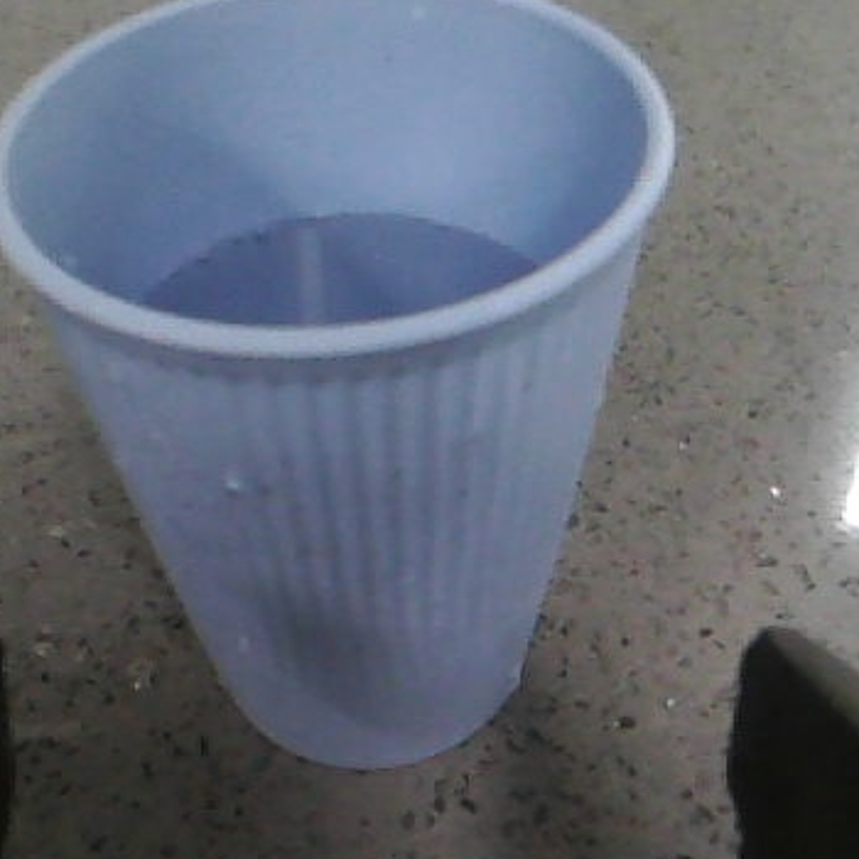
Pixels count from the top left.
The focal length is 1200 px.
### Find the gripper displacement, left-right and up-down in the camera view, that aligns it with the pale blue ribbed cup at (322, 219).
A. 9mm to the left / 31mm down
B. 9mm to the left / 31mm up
B.

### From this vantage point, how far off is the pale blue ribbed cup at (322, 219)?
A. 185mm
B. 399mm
A.

